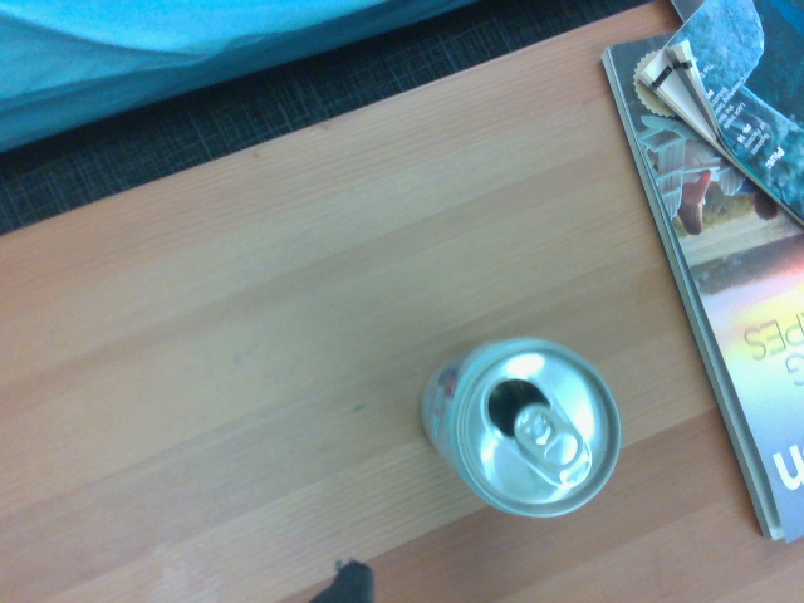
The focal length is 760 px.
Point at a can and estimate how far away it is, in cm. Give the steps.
Position in the image: (520, 413)
Edge pixels: (464, 479), (591, 366)
Size in pixels = sqrt((591 - 464)**2 + (479 - 366)**2) = 170 px
Physical size ~ 5.5 cm
Depth = focal length * physical size / size in pixels = 760 * 5.5 / 170 = 24.6 cm
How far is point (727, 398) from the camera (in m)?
0.386
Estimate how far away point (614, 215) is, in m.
0.398
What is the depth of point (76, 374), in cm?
36.7
